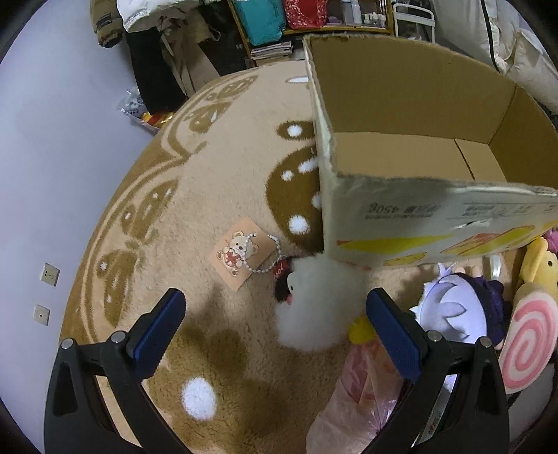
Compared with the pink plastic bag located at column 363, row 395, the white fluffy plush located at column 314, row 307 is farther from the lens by 4.9 cm.
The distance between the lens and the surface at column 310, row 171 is 19.1 cm.
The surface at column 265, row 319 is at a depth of 14.5 cm.
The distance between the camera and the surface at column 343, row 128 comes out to 19.2 cm.
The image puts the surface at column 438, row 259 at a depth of 11.9 cm.
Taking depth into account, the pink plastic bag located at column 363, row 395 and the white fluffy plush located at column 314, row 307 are 7.0 cm apart.
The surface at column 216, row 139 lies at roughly 26.1 cm from the camera.
